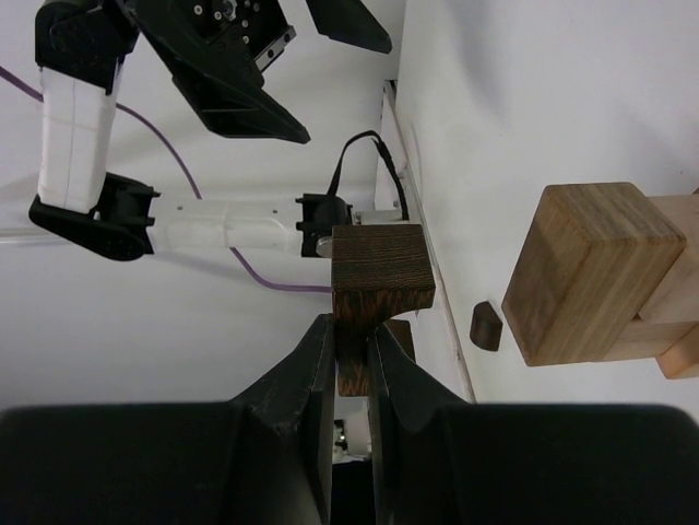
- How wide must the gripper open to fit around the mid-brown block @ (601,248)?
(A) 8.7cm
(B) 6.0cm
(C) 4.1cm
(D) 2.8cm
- (C) 4.1cm
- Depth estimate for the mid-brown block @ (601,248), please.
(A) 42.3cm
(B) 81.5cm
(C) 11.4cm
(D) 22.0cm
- (C) 11.4cm
